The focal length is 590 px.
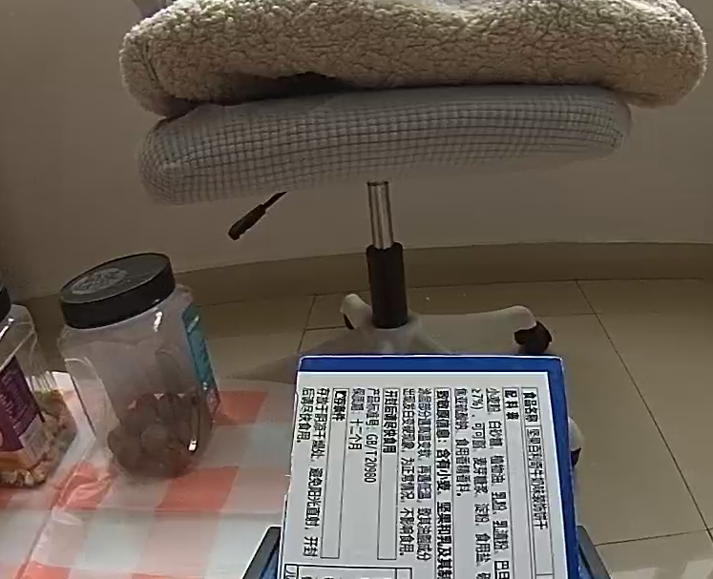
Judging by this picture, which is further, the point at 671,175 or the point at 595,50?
the point at 671,175

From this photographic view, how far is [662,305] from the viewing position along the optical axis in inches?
44.66

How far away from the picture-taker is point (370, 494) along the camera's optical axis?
0.346ft

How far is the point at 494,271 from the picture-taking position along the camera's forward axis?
129.4 cm

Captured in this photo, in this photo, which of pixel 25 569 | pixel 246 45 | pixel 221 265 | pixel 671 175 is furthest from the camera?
pixel 221 265

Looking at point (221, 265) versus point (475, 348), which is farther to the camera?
point (221, 265)

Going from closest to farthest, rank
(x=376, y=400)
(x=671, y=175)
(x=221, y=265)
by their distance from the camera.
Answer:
(x=376, y=400) < (x=671, y=175) < (x=221, y=265)

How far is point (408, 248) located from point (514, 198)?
256mm

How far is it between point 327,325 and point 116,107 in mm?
678

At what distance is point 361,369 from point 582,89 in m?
0.468

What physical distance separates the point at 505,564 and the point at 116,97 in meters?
1.305

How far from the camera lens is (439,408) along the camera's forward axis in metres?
0.116

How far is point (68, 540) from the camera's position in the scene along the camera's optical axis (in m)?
0.383

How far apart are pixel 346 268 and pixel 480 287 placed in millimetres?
302

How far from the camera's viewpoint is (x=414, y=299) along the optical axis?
1272 mm

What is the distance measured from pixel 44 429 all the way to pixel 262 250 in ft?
2.963

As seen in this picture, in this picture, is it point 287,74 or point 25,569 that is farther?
point 287,74

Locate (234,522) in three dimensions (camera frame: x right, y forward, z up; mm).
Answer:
(-90, 387, -160)

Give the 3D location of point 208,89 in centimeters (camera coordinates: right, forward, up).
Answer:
(-13.4, 49.8, 18.2)

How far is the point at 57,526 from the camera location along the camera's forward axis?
397 millimetres

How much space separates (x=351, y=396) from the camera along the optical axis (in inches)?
4.70

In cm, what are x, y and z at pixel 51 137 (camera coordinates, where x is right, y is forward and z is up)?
(-70.6, 120.5, 37.5)

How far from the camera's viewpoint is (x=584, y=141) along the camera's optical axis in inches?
19.23
